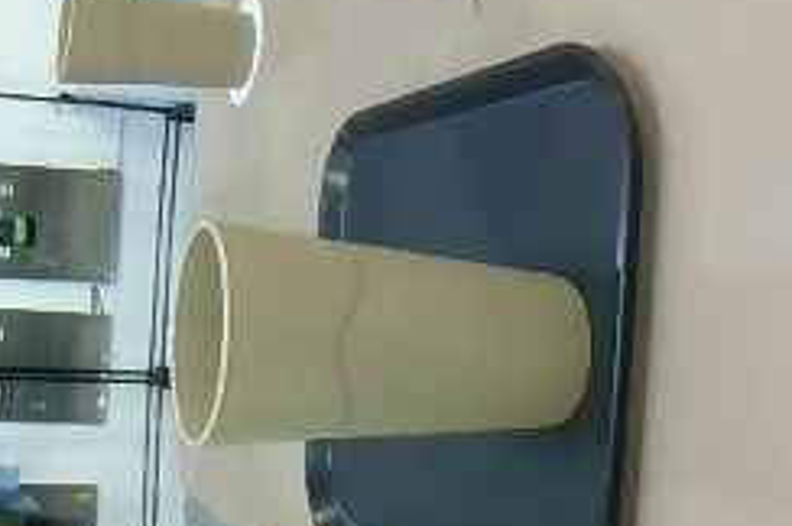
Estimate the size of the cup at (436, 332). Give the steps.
Real size ~ 17.1 cm
Opposite edges: (173, 332), (589, 332)
Size in pixels = 589 - 173 = 416 px
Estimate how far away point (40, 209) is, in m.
4.141
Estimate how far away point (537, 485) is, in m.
0.515
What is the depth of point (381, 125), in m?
0.676
